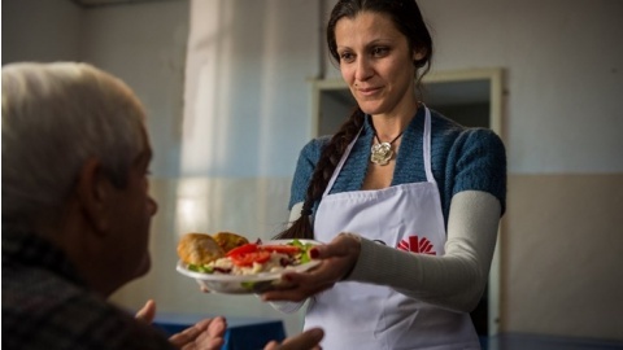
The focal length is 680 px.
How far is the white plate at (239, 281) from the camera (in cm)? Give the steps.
Opposite edges: (181, 274), (320, 243)
True size ≈ 23.0 cm
Apparent size = sqrt((320 - 181)^2 + (274 - 243)^2) = 142 px
Distance = focal length * true size / apparent size = 680 * 23.0 / 142 = 110.1 cm
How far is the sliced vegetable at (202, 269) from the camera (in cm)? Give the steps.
Opposite edges: (187, 266), (213, 269)
True size ≈ 4.5 cm
Apparent size = sqrt((213 - 187)^2 + (269 - 266)^2) = 26 px
Distance = focal length * true size / apparent size = 680 * 4.5 / 26 = 117.7 cm
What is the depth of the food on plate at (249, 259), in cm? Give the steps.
Opposite edges: (183, 264), (309, 254)
True size ≈ 22.2 cm
Apparent size = sqrt((309 - 183)^2 + (264 - 254)^2) = 126 px
Distance = focal length * true size / apparent size = 680 * 22.2 / 126 = 119.8 cm
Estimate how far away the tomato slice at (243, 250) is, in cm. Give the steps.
Opposite edges: (226, 254), (257, 245)
True size ≈ 5.9 cm
Apparent size = sqrt((257 - 226)^2 + (254 - 245)^2) = 32 px
Distance = focal length * true size / apparent size = 680 * 5.9 / 32 = 125.4 cm
